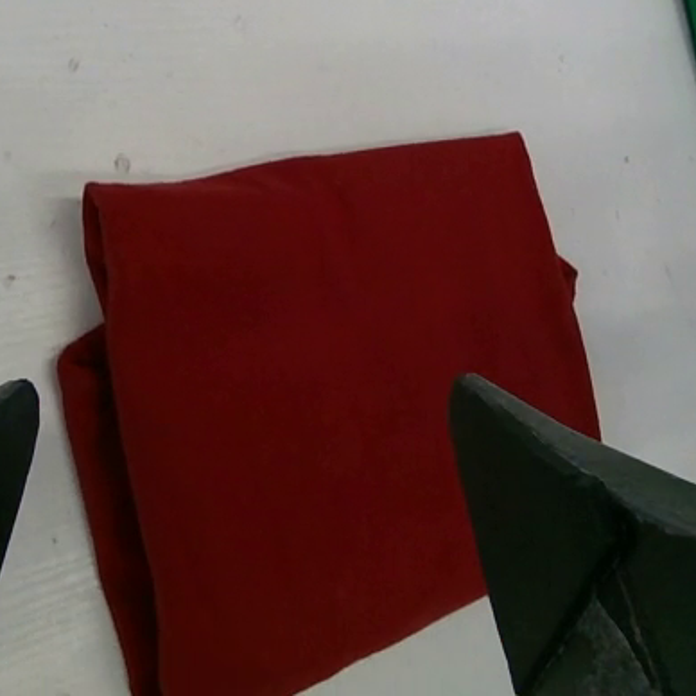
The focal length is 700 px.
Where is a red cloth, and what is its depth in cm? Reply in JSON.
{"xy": [300, 305], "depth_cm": 31.6}
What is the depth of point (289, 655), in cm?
28.6
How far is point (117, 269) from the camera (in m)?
0.269
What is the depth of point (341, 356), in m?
0.322
